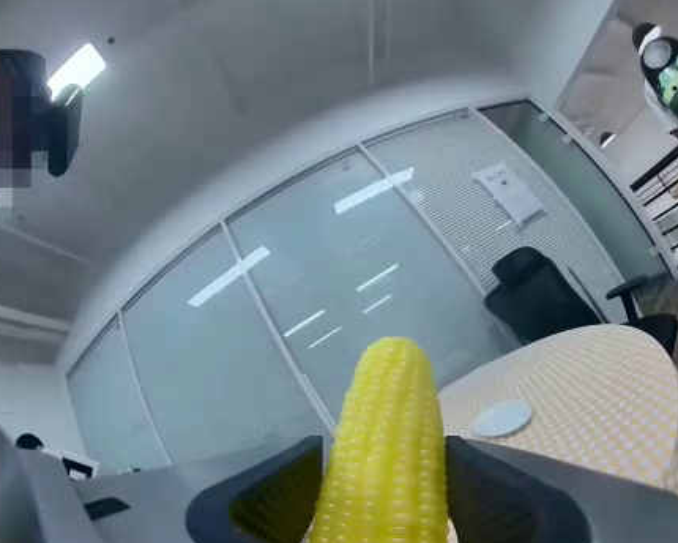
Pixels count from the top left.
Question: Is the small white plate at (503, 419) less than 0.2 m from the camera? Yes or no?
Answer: no

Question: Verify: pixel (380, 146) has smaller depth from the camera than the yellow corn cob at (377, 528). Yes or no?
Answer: no

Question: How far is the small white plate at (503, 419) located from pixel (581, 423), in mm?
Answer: Straight line: 193 mm.

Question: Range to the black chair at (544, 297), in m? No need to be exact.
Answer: I'd estimate 0.95 m.

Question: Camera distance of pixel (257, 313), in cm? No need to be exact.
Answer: The depth is 134 cm.

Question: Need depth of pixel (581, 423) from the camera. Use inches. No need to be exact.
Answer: About 8 in from the camera.

